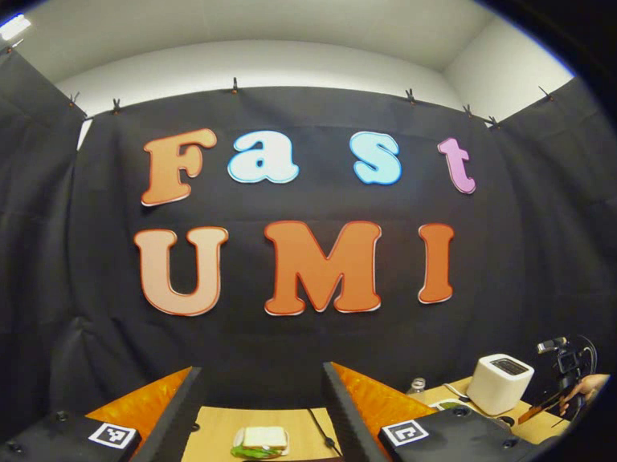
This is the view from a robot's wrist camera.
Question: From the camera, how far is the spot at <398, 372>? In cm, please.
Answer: 64.7 cm

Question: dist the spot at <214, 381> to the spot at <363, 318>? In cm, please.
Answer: 46.7 cm

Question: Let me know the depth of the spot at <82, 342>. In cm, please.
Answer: 50.0 cm

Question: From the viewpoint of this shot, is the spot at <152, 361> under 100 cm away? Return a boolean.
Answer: true

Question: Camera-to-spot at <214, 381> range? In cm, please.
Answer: 57.4 cm

